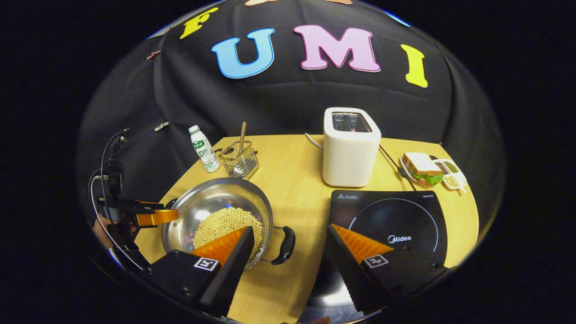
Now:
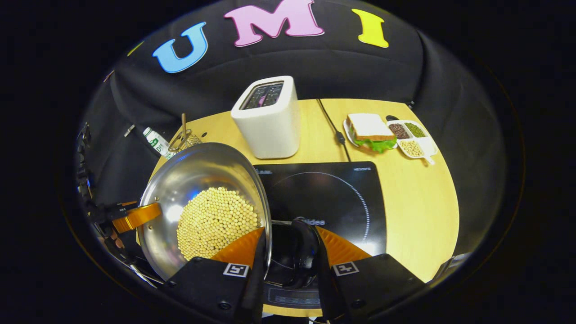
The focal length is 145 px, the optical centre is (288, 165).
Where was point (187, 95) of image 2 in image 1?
[237, 107]
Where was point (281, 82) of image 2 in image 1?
[357, 114]
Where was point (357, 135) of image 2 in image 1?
[417, 170]
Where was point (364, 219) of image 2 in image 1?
[434, 233]
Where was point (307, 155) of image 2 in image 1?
[375, 185]
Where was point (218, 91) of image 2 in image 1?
[273, 111]
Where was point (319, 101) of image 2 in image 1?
hidden
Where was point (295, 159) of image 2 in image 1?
[367, 188]
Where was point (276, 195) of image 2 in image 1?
[369, 219]
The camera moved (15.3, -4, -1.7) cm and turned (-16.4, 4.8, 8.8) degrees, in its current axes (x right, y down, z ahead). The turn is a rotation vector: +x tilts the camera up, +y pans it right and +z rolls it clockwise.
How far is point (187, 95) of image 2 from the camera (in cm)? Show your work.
Same point in image 1: (237, 107)
Lens distortion: too large to triangulate
Depth ≈ 52.2 cm
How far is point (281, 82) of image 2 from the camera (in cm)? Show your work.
Same point in image 1: (357, 114)
Lens distortion: too large to triangulate
Depth ≈ 31.2 cm
